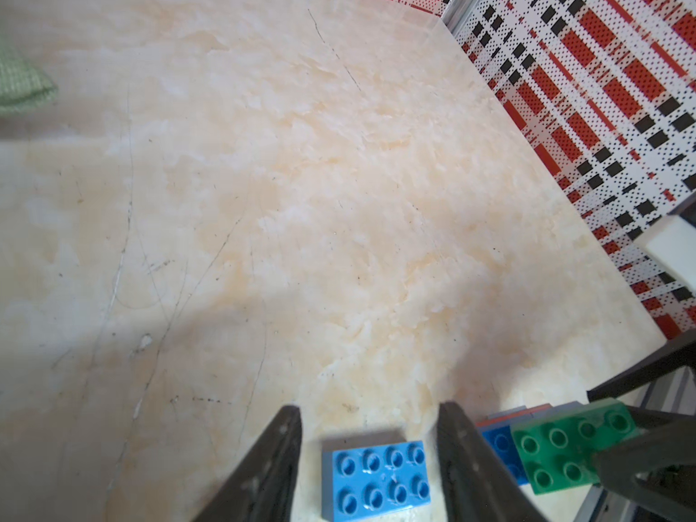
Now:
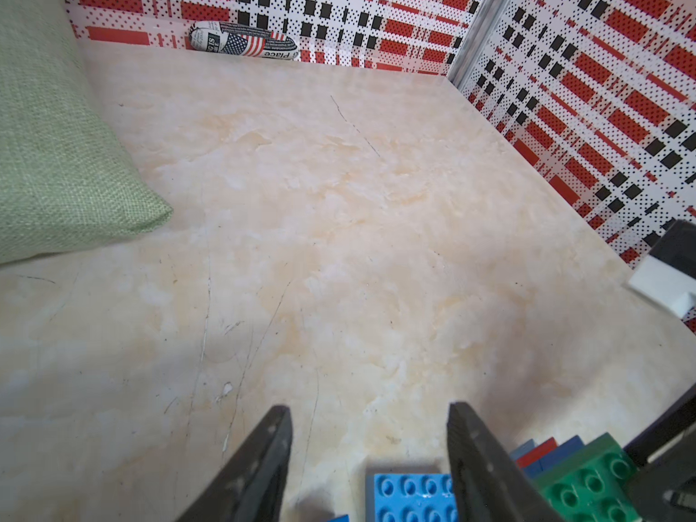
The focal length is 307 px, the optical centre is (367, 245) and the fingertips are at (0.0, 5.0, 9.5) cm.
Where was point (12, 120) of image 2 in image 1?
out of view
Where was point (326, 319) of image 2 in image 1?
[282, 268]
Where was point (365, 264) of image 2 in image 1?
[334, 210]
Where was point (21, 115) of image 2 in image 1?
out of view
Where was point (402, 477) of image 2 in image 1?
[365, 451]
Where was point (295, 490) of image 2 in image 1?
[227, 465]
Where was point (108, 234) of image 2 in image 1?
out of view
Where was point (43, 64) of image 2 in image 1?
out of view
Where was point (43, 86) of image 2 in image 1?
out of view
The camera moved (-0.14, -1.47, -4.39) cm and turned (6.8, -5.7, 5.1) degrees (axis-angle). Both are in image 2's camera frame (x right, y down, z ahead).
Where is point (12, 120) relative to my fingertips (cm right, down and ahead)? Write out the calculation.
In image 1: out of view, so can't triangulate
Depth ≈ 15.3 cm
Right of the camera ≈ -17.8 cm
Down from the camera ≈ -5.9 cm
Offset = (right, down, depth) − fingertips = (-17.8, -5.9, 15.3) − (0.0, 5.0, 9.5) = (-17.8, -10.9, 5.8) cm
Between the fingers? no
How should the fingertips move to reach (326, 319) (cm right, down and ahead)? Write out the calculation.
In image 1: (282, 268)
Lens distortion: small, but non-square pixels can throw off triangulation
Depth ≈ 28.0 cm
Right of the camera ≈ -3.7 cm
Down from the camera ≈ 6.3 cm
Offset = (right, down, depth) − fingertips = (-3.7, 6.3, 28.0) − (0.0, 5.0, 9.5) = (-3.7, 1.3, 18.5) cm
Between the fingers? no
